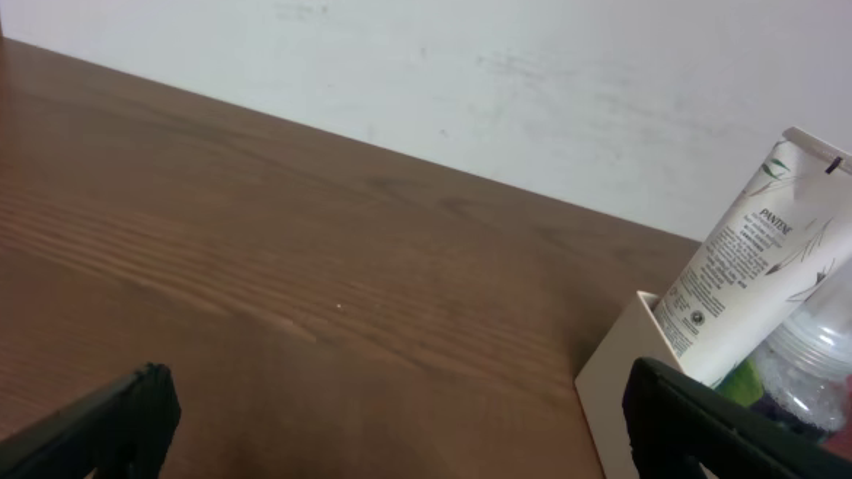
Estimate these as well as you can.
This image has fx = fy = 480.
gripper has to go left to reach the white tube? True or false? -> False
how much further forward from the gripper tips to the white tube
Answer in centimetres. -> Approx. 13.7 centimeters
